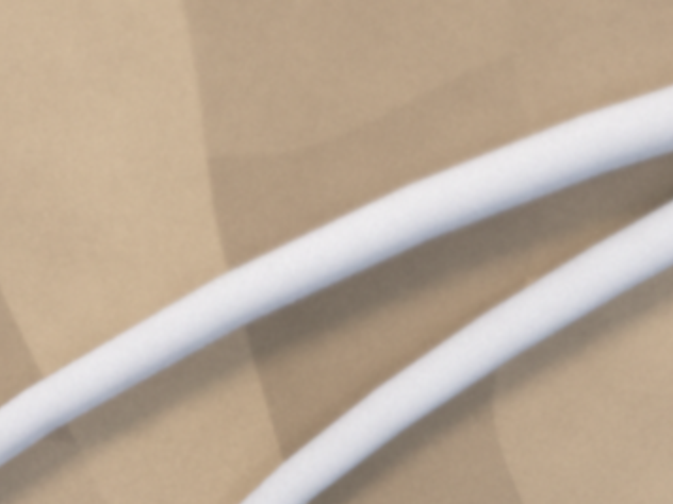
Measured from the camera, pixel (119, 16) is 7.7 cm away.
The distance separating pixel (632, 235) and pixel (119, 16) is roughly 5.8 cm.
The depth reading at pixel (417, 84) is 8.0 cm.
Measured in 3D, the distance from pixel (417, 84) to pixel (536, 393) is 4.3 cm.
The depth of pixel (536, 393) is 9.6 cm.
